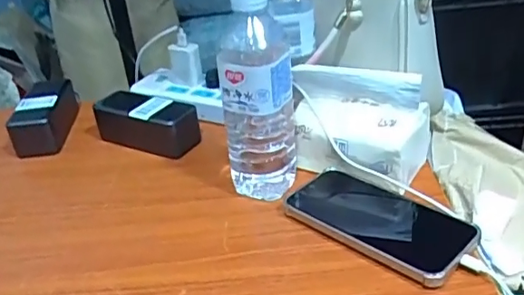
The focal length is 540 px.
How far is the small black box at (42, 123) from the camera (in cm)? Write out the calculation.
Edges: (42, 81), (42, 155)
True span: about 9.4 cm
Span in pixels = 155 - 81 = 74 px
Distance from the camera = focal length * true span / span in pixels = 540 * 9.4 / 74 = 68.6 cm
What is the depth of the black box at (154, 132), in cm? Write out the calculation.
Edges: (93, 113), (201, 135)
True span: about 13.4 cm
Span in pixels = sqrt((201 - 93)^2 + (135 - 113)^2) = 110 px
Distance from the camera = focal length * true span / span in pixels = 540 * 13.4 / 110 = 65.8 cm
